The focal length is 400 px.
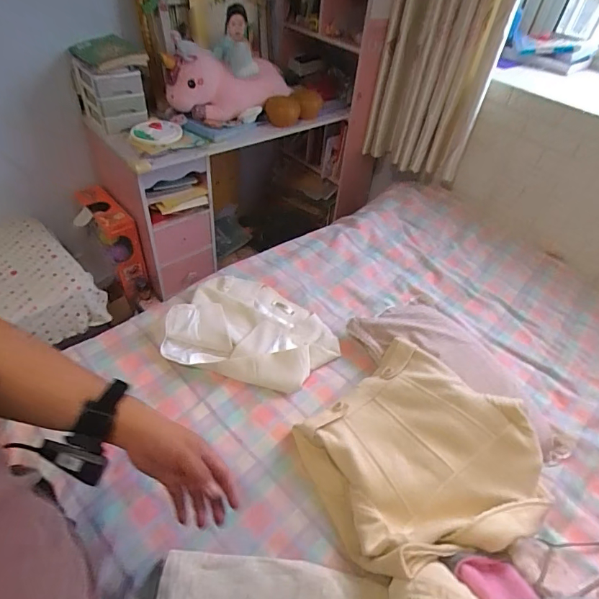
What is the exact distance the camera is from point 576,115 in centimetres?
137.6

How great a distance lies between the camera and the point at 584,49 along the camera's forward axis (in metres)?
1.675

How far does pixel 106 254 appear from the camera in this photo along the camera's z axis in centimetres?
165.0

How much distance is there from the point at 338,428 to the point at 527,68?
171.7 centimetres

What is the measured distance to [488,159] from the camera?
159.7 cm

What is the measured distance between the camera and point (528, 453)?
2.731 ft

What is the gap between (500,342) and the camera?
3.919ft

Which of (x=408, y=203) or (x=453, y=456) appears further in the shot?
(x=408, y=203)

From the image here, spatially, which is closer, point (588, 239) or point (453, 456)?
point (453, 456)

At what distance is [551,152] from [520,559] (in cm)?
134.6

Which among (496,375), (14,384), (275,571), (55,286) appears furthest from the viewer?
(55,286)

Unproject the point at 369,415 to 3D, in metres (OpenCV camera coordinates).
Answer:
(0.161, 0.266, 0.922)

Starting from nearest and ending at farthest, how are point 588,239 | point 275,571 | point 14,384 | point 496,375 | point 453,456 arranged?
point 14,384 → point 275,571 → point 453,456 → point 496,375 → point 588,239

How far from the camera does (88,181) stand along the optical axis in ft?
5.239

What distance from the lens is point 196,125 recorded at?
145.5 cm

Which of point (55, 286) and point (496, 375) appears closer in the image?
point (496, 375)

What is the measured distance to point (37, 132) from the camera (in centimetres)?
159.9

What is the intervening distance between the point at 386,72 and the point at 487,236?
826mm

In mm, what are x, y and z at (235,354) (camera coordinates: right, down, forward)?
(-162, 139, 1013)

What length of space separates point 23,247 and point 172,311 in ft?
2.529

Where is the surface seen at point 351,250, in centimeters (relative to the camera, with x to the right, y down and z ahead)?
(18.5, -17.5, 143.1)

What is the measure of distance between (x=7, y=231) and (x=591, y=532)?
6.400ft

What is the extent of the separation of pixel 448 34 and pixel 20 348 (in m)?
1.635
